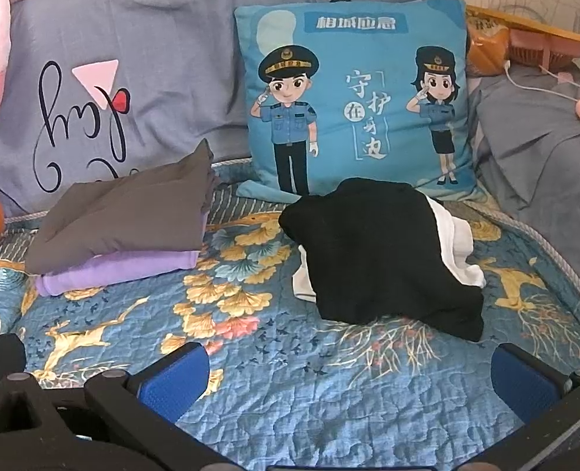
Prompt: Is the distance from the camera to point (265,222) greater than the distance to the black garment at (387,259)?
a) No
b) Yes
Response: b) Yes

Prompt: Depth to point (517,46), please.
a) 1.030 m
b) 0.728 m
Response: b) 0.728 m

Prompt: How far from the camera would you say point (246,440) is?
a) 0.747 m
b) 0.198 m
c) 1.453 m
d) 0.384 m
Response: d) 0.384 m

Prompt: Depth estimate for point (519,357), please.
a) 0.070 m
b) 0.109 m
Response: b) 0.109 m

